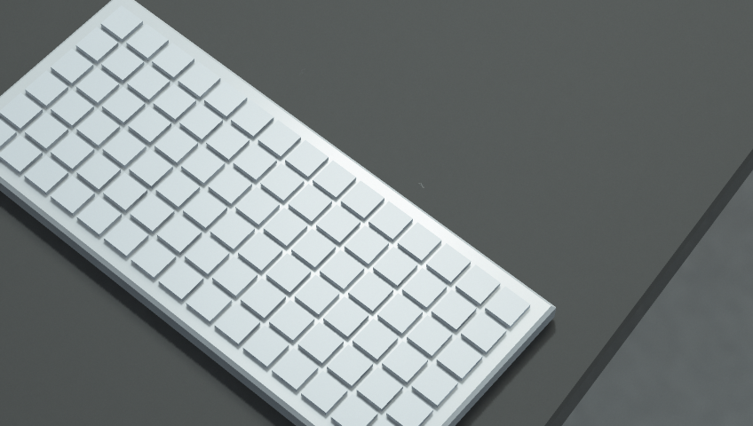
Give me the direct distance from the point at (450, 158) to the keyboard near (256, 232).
4.5 inches.
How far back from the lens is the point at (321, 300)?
38.8 inches.
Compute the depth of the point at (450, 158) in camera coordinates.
41.3 inches.
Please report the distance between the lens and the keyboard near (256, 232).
39.7 inches.
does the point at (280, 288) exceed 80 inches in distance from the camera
No.
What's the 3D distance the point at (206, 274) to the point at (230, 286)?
0.6 inches.
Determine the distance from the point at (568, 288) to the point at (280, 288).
5.8 inches.
